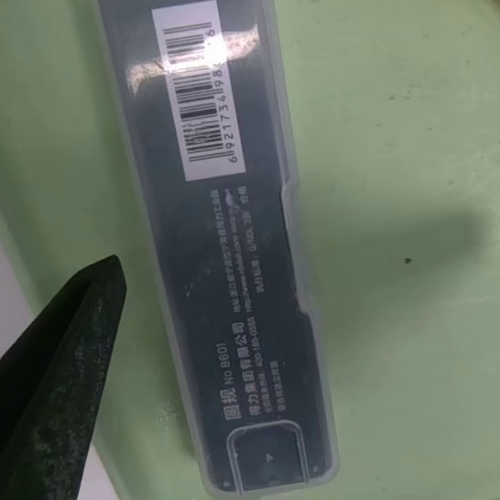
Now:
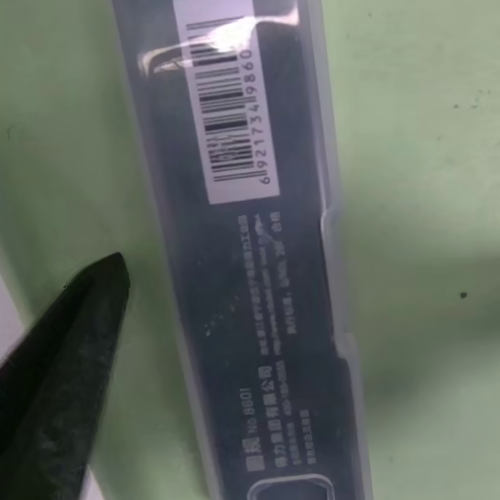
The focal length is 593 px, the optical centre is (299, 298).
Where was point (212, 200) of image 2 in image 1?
[188, 177]
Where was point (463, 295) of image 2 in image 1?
[408, 260]
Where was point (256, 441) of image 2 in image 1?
[232, 392]
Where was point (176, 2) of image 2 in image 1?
[154, 11]
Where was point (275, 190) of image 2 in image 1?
[241, 168]
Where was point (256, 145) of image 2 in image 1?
[225, 129]
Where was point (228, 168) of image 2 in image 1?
[201, 149]
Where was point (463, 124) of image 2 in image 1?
[399, 112]
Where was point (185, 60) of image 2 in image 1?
[163, 59]
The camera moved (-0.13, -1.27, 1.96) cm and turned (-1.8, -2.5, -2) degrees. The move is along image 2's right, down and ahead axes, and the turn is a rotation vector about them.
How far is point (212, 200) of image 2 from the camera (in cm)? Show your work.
In image 1: (188, 177)
Lens distortion: small
Without the rotation = (188, 177) rotated by (1.8, 2.5, 2) degrees = (218, 155)
Parallax in y = 155 - 200 = -45 px
Pixels from centre = 155 - 298 = -143 px
Depth = (focal length × move down - pixels from centre × move ahead) / parallax = (593 × (-1.27) - (-143) × 1.96) / (-45) = (-753.11 - (-280.28)) / (-45) = -472.83 / (-45) = 10.5 cm
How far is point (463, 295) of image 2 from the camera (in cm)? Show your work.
In image 1: (408, 260)
Lens distortion: small
Without the rotation = (408, 260) rotated by (1.8, 2.5, 2) degrees = (437, 245)
Parallax in y = 245 - 295 = -50 px
Pixels from centre = 245 - 298 = -53 px
Depth = (focal length × move down - pixels from centre × move ahead) / parallax = (593 × (-1.27) - (-53) × 1.96) / (-50) = (-753.11 - (-103.88)) / (-50) = -649.23 / (-50) = 13.0 cm
